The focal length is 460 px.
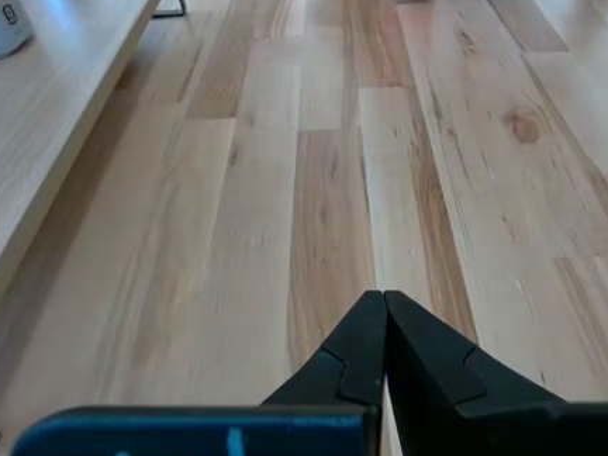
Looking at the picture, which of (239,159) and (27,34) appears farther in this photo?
(27,34)

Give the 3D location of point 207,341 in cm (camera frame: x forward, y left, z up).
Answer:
(21.4, 4.4, -5.2)

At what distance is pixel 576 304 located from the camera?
206 mm

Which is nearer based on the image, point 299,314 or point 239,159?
point 299,314

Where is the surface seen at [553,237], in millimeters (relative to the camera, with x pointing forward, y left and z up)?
(234, -134, -5)

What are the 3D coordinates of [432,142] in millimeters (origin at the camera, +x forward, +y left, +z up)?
(294, -85, 56)

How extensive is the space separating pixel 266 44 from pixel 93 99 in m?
0.17

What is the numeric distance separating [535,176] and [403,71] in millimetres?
143

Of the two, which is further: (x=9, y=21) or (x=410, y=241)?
(x=9, y=21)

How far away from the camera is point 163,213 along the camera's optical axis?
10.72 inches

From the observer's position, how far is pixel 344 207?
0.861 ft

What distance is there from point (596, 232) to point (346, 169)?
146 millimetres

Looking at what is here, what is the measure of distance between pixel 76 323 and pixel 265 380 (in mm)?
99

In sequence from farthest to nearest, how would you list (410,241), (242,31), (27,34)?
(242,31)
(27,34)
(410,241)

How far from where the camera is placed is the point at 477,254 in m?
0.23

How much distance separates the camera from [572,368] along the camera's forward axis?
18.6 cm

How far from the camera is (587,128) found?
290mm

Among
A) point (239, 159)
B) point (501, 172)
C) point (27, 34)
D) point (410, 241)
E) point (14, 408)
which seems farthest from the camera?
point (27, 34)

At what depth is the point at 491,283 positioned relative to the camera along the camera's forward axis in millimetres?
218

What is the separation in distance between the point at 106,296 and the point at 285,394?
0.20 m

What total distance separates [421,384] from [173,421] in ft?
0.15

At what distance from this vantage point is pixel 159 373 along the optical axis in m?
0.21

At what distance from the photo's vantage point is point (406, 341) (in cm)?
7.8
